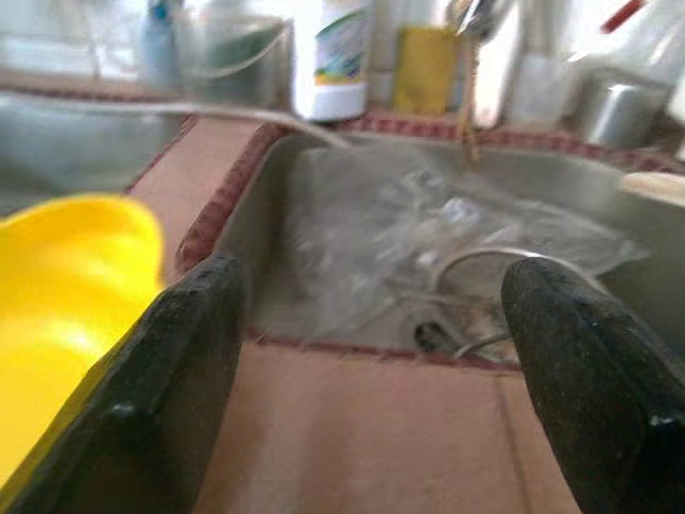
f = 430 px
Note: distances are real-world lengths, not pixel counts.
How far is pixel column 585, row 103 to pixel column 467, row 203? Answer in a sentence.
A straight line from pixel column 585, row 103 to pixel column 467, row 203 would be 171 mm long.
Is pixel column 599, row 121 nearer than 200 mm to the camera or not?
No
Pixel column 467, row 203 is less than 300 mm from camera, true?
No
